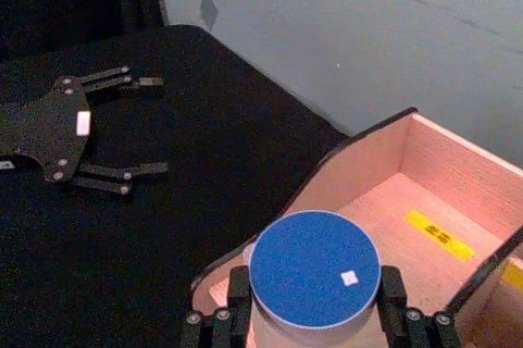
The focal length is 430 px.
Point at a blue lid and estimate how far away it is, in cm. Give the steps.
Pixel: (311, 270)
Opposite edges: (249, 270), (381, 270)
Apparent size = 381 - 249 = 132 px
Physical size ~ 4.5 cm
Depth = focal length * physical size / apparent size = 430 * 4.5 / 132 = 14.7 cm
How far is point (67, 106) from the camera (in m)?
0.30
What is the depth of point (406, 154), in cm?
32.5
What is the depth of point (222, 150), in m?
0.50
